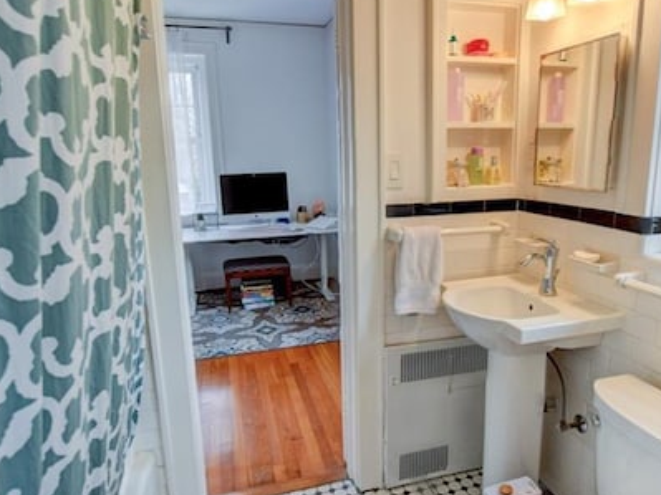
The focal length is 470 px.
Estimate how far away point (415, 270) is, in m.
1.724
